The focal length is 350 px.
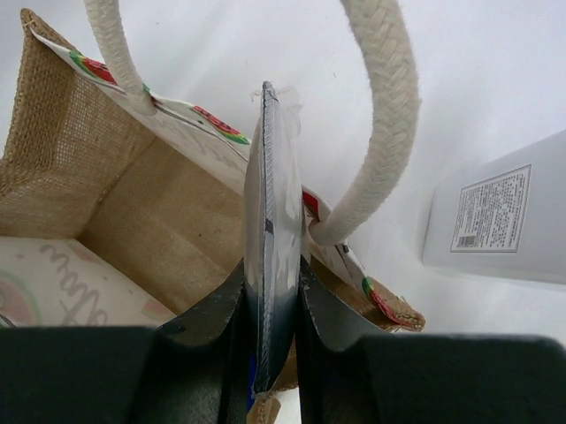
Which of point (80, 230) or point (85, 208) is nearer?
point (85, 208)

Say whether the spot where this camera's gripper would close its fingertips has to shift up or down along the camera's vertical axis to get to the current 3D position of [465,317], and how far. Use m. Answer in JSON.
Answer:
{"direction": "down", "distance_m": 0.065}

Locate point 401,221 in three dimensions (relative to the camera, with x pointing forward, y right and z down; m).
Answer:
(0.293, 0.101, 0.005)

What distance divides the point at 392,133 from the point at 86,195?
0.226 meters

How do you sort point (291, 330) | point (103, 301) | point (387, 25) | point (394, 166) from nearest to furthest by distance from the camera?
point (387, 25)
point (394, 166)
point (291, 330)
point (103, 301)

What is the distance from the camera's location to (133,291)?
0.272 m

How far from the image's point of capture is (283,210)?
0.104 metres

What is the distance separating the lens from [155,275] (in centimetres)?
28.5

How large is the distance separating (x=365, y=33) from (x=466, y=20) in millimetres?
323

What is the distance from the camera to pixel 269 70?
1.002ft

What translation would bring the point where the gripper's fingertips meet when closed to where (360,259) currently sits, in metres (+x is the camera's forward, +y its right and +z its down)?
(0.141, 0.068, 0.017)

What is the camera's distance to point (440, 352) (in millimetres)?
33

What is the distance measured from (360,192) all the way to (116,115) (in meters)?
0.188

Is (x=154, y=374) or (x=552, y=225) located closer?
(x=154, y=374)

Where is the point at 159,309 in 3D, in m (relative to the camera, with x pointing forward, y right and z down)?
(0.275, -0.098, 0.075)

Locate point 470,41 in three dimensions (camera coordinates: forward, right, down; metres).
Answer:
(0.310, 0.170, -0.157)

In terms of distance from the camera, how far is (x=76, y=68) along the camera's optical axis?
0.171 meters

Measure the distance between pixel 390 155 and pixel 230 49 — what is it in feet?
0.887

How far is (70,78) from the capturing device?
0.176 m

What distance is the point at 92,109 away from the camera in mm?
199

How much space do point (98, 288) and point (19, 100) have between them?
0.452ft

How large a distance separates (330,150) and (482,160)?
0.133 m

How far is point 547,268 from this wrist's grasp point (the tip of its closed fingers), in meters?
0.121

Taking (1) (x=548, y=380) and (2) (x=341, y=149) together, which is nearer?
(1) (x=548, y=380)

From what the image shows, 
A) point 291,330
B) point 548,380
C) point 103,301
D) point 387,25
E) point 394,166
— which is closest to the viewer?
point 548,380

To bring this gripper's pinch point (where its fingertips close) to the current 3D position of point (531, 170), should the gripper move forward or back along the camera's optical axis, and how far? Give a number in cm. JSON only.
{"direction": "forward", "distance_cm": 2.7}

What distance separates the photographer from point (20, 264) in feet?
0.655
